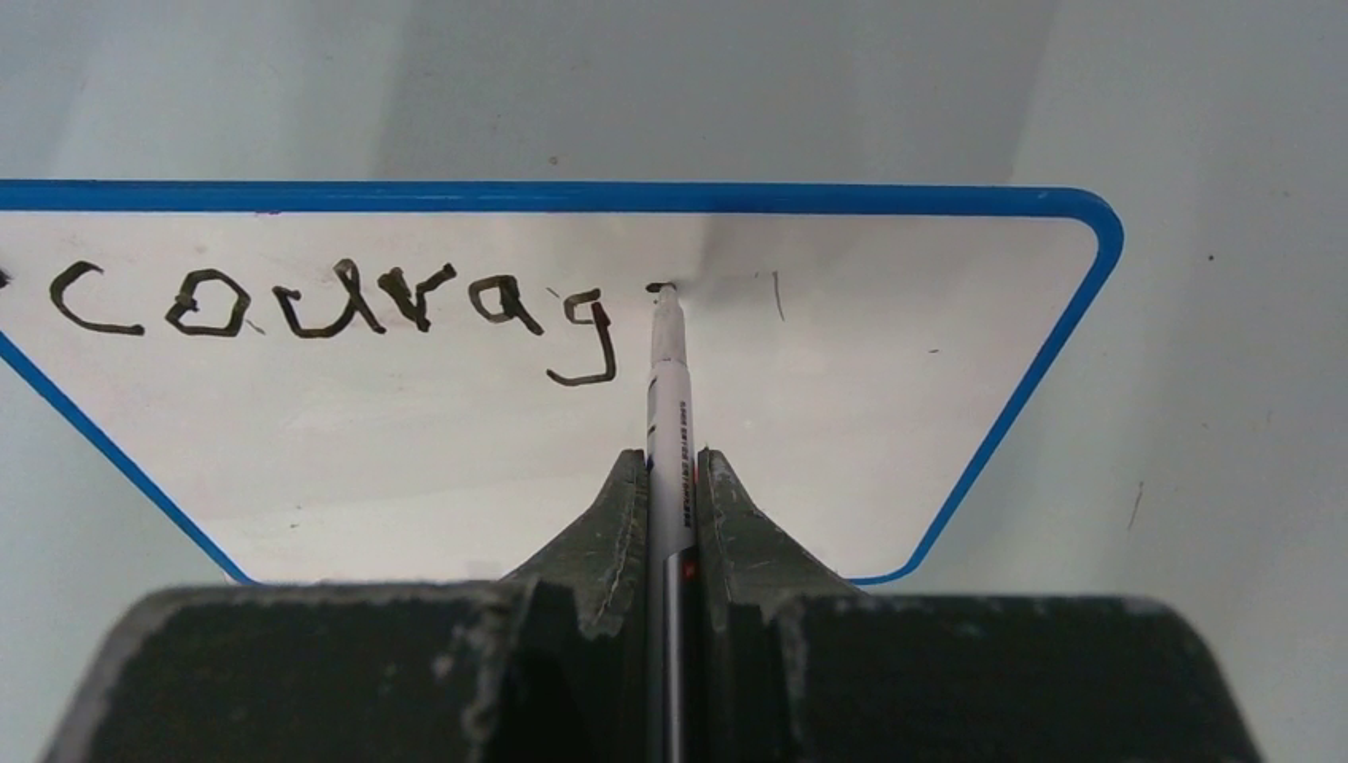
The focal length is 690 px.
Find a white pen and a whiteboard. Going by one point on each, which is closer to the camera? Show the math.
White pen: at (671, 461), depth ≈ 12.6 cm
Whiteboard: at (372, 433), depth ≈ 21.8 cm
Comparison: 12.6 < 21.8
Closer to the camera: white pen
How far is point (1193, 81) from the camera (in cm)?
34.1
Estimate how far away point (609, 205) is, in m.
0.161
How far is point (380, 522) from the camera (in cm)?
25.6
